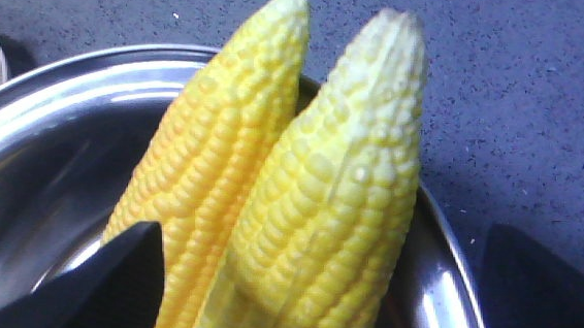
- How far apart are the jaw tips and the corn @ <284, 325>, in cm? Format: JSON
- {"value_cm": 2.1}
